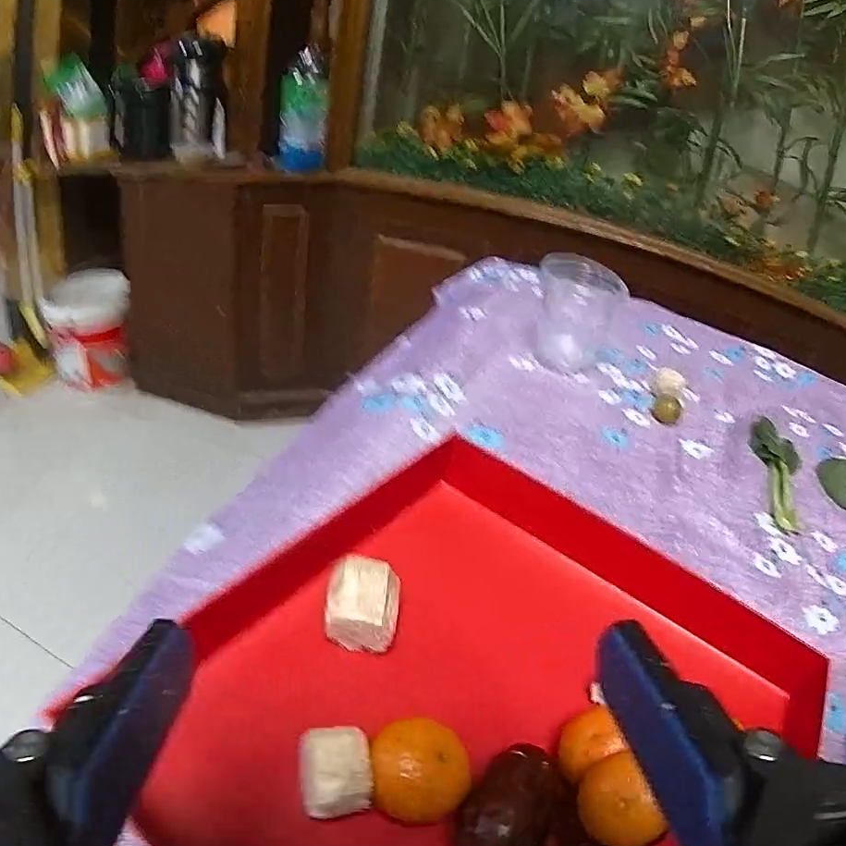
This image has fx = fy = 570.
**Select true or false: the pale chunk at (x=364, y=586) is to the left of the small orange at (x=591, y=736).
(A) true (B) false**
(A) true

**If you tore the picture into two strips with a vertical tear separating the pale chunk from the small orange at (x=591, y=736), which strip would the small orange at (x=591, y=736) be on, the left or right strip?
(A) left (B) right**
(B) right

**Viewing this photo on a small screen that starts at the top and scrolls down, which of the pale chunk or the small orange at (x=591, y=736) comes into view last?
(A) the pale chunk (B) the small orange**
(B) the small orange

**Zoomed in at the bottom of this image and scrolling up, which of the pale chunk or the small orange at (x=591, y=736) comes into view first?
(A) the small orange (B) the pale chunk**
(A) the small orange

